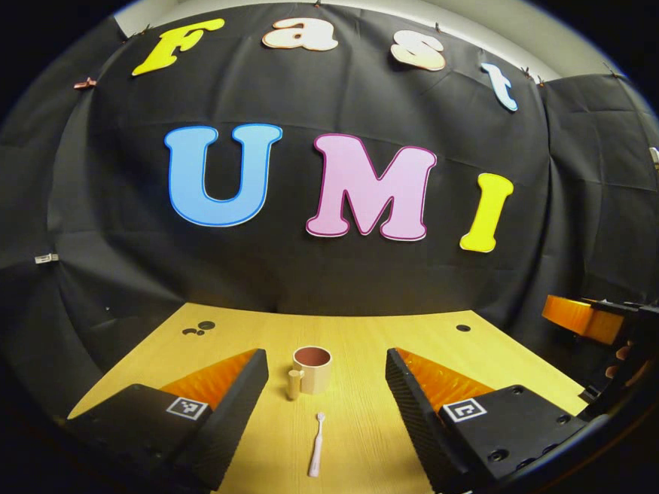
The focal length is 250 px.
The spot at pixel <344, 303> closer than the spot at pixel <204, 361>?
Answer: no
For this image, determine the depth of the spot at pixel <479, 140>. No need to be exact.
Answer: 57 cm
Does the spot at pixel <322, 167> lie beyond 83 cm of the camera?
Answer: no
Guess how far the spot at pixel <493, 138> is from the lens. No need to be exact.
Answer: 58 cm
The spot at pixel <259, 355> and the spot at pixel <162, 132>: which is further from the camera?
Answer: the spot at pixel <162, 132>
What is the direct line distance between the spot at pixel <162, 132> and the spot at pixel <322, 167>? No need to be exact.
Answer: 49 cm
